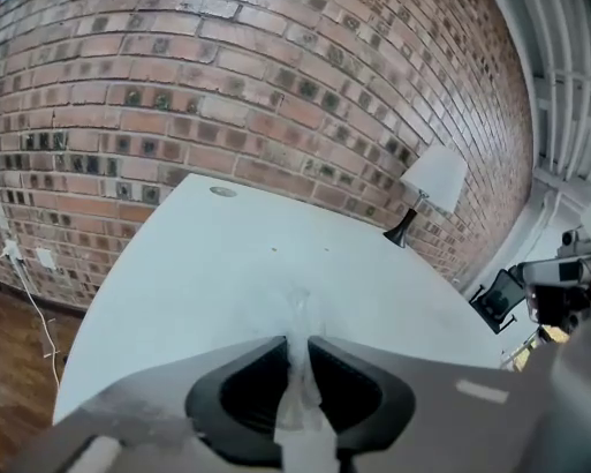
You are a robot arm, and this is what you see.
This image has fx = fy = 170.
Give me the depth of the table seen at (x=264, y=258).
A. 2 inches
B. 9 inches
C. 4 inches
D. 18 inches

B. 9 inches

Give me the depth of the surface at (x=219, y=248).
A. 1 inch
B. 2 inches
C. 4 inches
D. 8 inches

D. 8 inches

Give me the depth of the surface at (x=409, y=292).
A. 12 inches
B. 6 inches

A. 12 inches

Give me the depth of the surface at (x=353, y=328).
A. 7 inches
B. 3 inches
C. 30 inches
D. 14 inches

A. 7 inches

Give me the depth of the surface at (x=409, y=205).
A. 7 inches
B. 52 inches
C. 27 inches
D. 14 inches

C. 27 inches

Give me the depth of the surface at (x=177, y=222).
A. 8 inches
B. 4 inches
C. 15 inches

A. 8 inches

